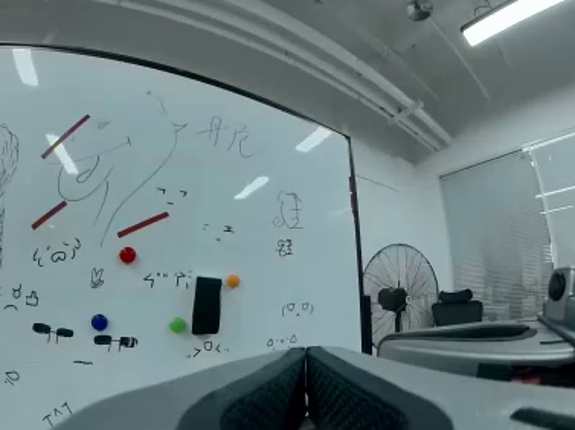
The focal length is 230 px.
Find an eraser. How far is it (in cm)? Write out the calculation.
Pixel: (206, 304)
Edges: (204, 334), (209, 277)
Size in the image = sqrt((209 - 204)^2 + (334 - 277)^2) = 57 px
Actual size: about 11.2 cm
Depth = focal length * actual size / size in the image = 230 * 11.2 / 57 = 45.2 cm
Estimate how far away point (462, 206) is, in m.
2.373
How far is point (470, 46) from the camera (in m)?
1.642
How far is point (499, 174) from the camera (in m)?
2.038
